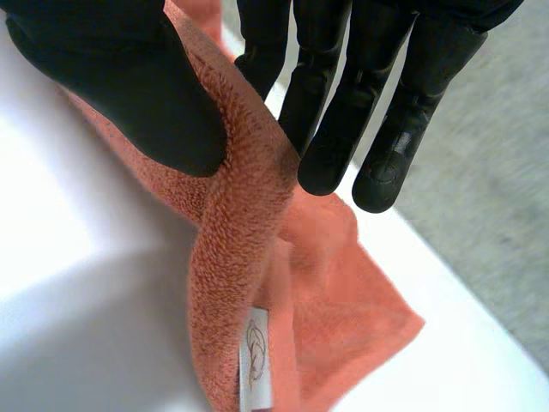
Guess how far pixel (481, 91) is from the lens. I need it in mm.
approx. 562 millimetres

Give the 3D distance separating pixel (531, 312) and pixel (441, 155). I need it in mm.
approx. 311 millimetres

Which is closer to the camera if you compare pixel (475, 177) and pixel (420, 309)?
pixel (420, 309)

